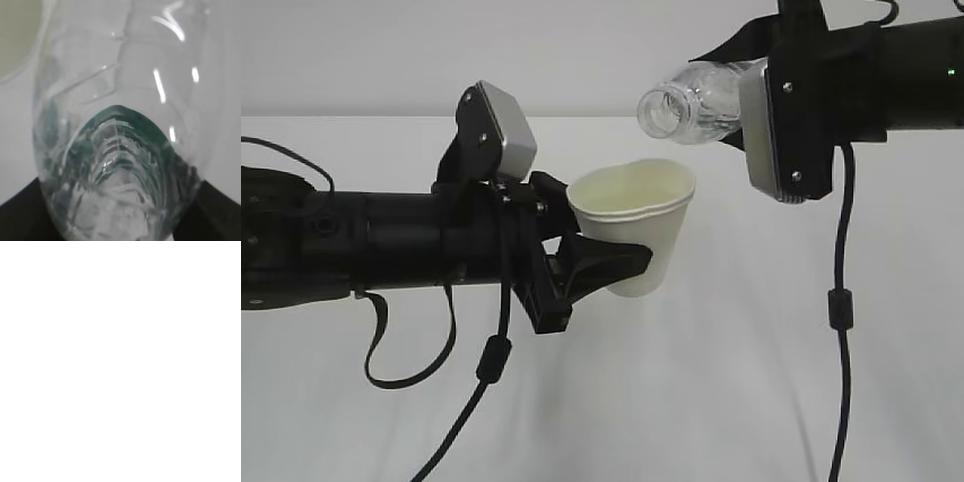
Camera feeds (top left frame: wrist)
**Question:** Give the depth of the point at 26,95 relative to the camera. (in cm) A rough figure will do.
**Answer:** 38 cm.

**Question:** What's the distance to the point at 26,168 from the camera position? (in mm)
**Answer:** 387 mm.

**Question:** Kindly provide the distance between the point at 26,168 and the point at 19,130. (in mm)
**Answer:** 61 mm.

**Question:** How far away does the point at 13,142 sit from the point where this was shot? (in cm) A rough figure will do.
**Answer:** 36 cm.

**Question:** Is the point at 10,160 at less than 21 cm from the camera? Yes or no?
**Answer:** No.

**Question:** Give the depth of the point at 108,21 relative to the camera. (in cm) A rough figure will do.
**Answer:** 36 cm.

